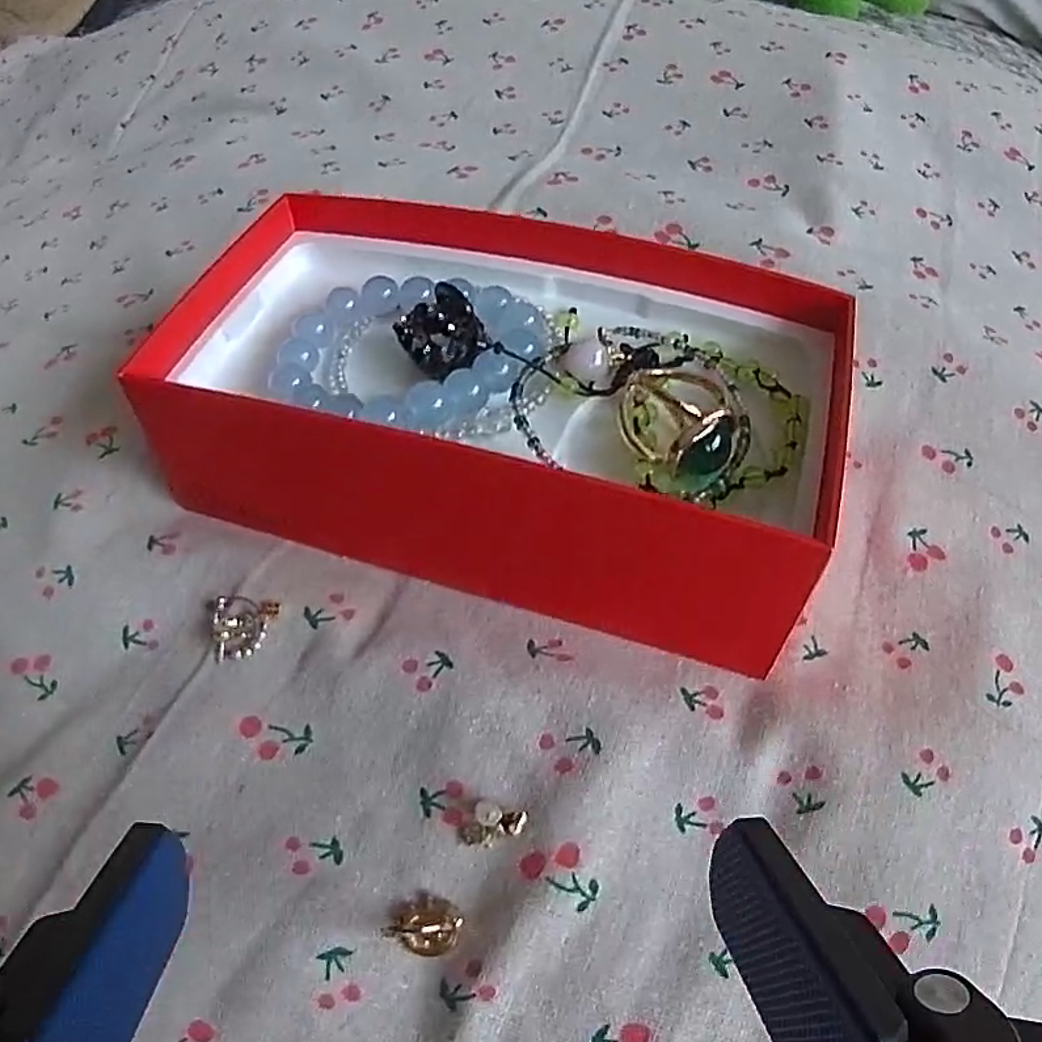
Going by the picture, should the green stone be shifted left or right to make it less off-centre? Left
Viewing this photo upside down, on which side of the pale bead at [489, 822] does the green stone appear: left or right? Left
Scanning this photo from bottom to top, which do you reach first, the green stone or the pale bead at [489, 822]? The pale bead
